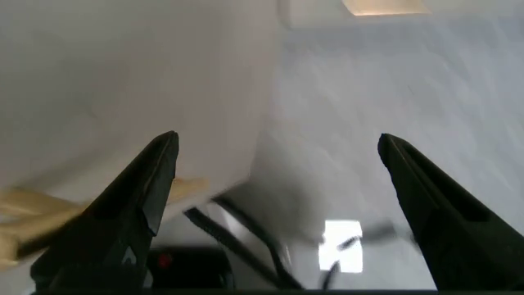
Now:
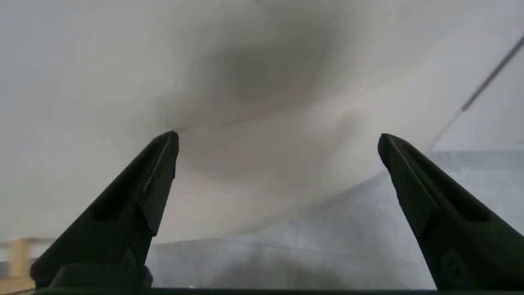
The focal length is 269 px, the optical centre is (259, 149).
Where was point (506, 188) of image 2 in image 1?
[339, 58]
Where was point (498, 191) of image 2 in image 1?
[334, 61]
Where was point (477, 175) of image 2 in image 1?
[323, 50]
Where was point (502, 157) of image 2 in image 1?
[339, 36]
